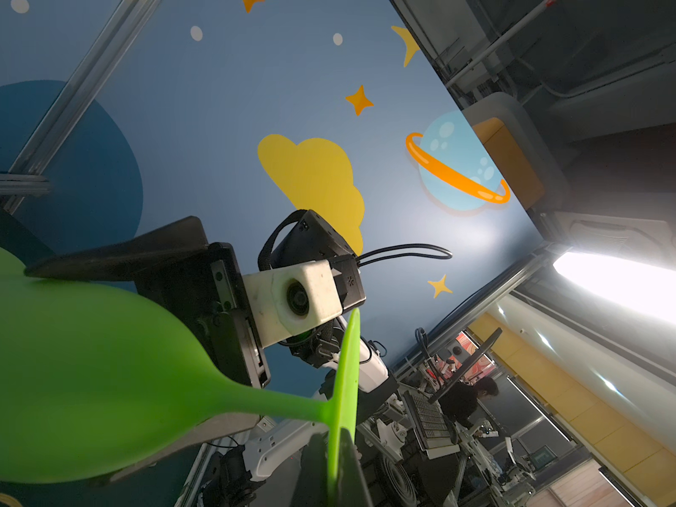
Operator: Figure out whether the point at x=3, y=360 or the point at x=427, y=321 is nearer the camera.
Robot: Of the point at x=427, y=321 and the point at x=3, y=360, the lower depth value goes to the point at x=3, y=360.
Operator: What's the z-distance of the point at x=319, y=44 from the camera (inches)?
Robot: The point at x=319, y=44 is at a depth of 26.5 inches.
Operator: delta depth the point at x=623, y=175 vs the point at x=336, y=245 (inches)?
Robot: The additional distance from the camera to the point at x=623, y=175, beyond the point at x=336, y=245, is 83.5 inches.
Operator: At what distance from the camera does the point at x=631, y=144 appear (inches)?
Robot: The scene depth at the point at x=631, y=144 is 92.0 inches.
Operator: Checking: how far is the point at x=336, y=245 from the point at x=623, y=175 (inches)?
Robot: The segment joining the point at x=336, y=245 and the point at x=623, y=175 has a length of 122.4 inches.
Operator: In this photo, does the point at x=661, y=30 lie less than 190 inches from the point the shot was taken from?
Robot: yes
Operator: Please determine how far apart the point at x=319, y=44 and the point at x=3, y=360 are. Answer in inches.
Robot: The actual distance between the point at x=319, y=44 and the point at x=3, y=360 is close to 29.4 inches.
